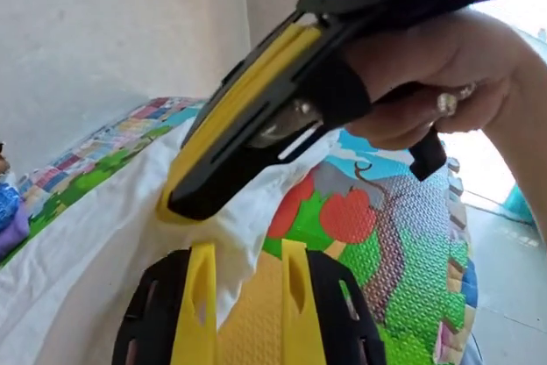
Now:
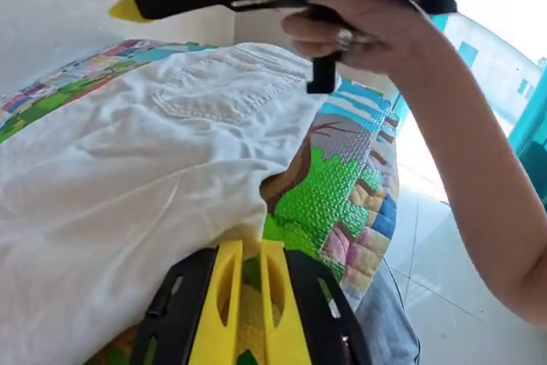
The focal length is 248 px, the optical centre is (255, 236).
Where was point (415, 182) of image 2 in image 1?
hidden
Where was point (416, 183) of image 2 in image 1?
hidden
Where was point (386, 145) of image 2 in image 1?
[458, 203]
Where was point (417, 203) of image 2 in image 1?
hidden
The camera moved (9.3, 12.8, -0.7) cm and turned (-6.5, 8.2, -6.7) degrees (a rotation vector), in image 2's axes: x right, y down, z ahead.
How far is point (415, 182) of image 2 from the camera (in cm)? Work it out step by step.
Match in image 1: hidden, so can't triangulate
Estimated depth: about 202.8 cm
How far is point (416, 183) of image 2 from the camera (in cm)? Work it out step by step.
Match in image 1: hidden, so can't triangulate
Estimated depth: about 202.9 cm
